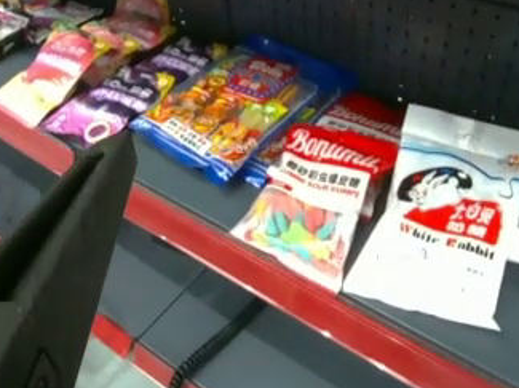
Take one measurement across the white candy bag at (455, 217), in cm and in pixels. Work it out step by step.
True size ~ 12.1 cm
Edges: (389, 197), (514, 236)
Apparent size = sqrt((514 - 389)**2 + (236 - 197)**2) = 131 px
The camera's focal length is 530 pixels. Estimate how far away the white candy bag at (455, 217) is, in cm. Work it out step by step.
Distance from the camera = focal length * true size / apparent size = 530 * 12.1 / 131 = 49.0 cm
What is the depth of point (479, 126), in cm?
55.7
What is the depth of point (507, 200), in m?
0.511
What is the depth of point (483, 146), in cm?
55.9
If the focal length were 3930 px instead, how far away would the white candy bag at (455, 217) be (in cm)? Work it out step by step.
Distance from the camera = focal length * true size / apparent size = 3930 * 12.1 / 131 = 363.0 cm
